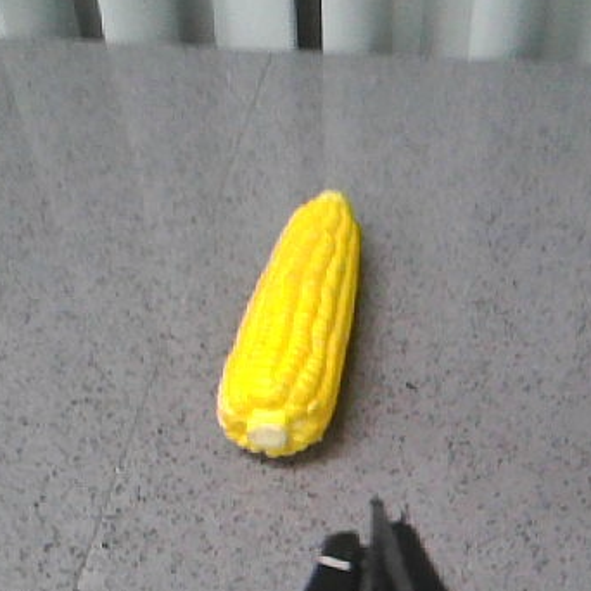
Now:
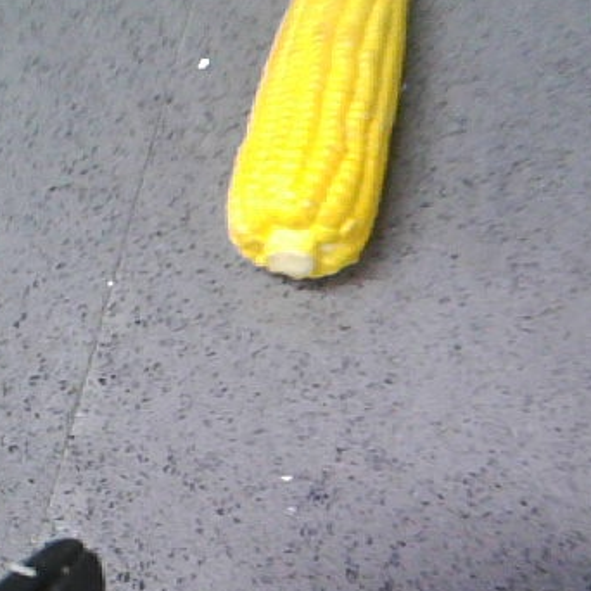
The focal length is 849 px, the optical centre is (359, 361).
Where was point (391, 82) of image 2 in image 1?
[346, 307]
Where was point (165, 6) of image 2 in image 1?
[170, 273]
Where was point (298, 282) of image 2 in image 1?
[273, 461]
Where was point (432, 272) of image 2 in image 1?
[384, 451]
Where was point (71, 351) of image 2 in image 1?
[81, 523]
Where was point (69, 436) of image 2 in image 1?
[75, 590]
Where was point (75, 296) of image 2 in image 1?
[87, 480]
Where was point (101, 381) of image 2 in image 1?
[104, 545]
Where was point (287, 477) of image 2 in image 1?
out of view
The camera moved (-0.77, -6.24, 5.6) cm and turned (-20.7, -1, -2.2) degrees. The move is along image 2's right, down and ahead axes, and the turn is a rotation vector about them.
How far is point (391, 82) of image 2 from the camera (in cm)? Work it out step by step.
Match in image 1: (346, 307)
Lens distortion: small
Without the rotation = (346, 307) rotated by (20.7, 1, 2.2) degrees = (369, -23)
Shift in y = -23 - 82 = -105 px
Pixels from centre = -23 - 361 = -384 px
Depth = (focal length × move down - pixels from centre × move ahead) / shift = (849 × (-6.24) - (-384) × 5.6) / (-105) = (-5297.76 - (-2150.4)) / (-105) = -3147.36 / (-105) = 30.0 cm
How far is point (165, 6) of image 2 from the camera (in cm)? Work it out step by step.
Match in image 1: (170, 273)
Lens distortion: small
Without the rotation = (170, 273) rotated by (20.7, 1, 2.2) degrees = (175, -72)
Shift in y = -72 - 6 = -78 px
Pixels from centre = -72 - 361 = -433 px
Depth = (focal length × move down - pixels from centre × move ahead) / shift = (849 × (-6.24) - (-433) × 5.6) / (-78) = (-5297.76 - (-2424.8)) / (-78) = -2872.96 / (-78) = 36.8 cm
